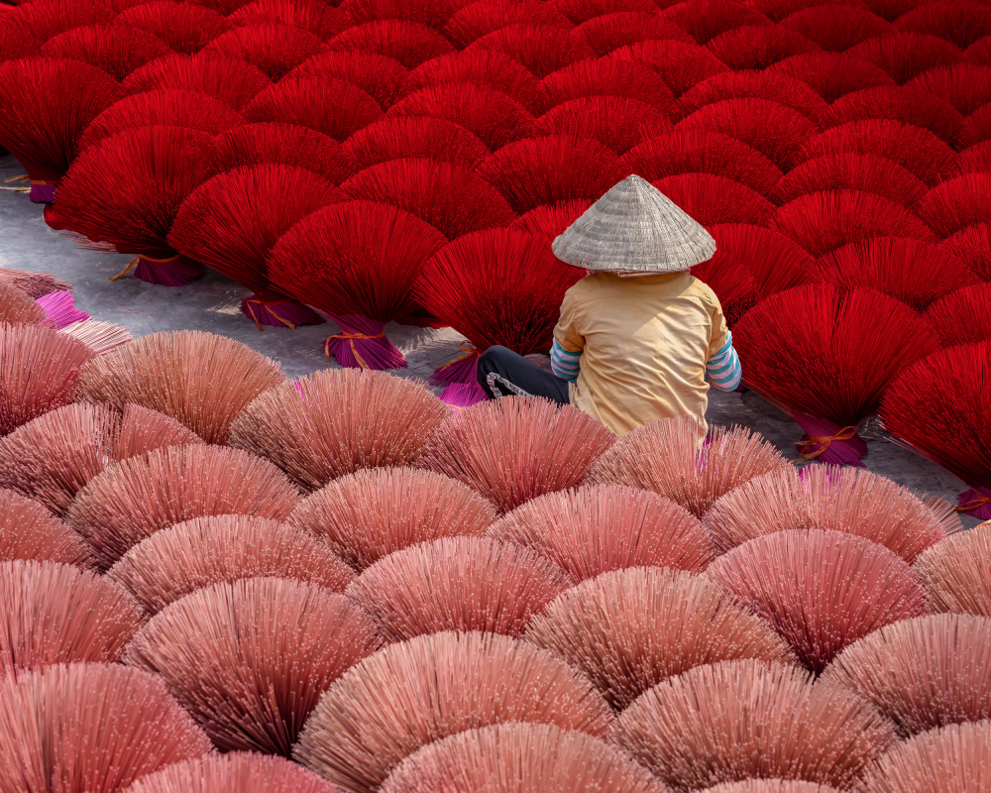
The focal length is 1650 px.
From the lens, the yellow shirt located at <641, 347> is about 4.33 metres away.
The orange string tie located at <823, 442> has a depth from the camera of 4.66 metres.
The range from the camera to the dark trousers located at <517, 377> is 4.65 metres.
From where the picture was taken, the conical straw hat located at <633, 233> is about 4.26 metres away.
In the real scene, the orange string tie located at <823, 442> and the person located at <630, 318> are separated by 0.74 metres, point to point.
